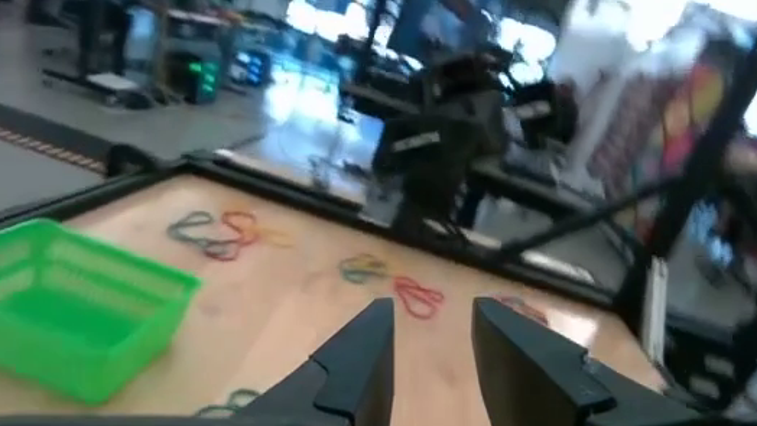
> The green basket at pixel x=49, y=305, left or right of the fingertips, and how much, in centimeters?
left by 28.3 centimetres
> What's the depth of the green basket in this frame, in centimeters?
37.1 centimetres
